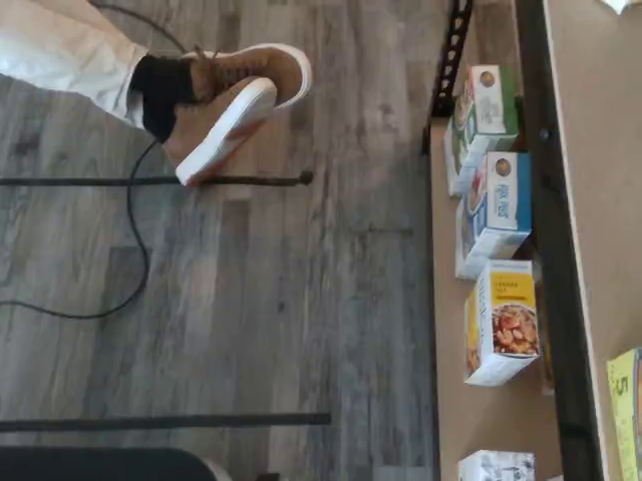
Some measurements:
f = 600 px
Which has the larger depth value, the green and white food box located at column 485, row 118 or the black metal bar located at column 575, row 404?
The green and white food box is more distant.

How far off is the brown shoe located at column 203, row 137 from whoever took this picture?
I'd say 1103 mm.

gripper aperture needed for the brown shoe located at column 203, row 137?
Somewhere near 105 mm.

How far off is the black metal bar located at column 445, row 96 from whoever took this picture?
1126 mm from the camera.

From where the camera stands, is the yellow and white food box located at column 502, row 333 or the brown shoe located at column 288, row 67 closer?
The yellow and white food box sits closer.

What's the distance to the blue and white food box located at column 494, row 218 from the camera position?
That's 865 mm.

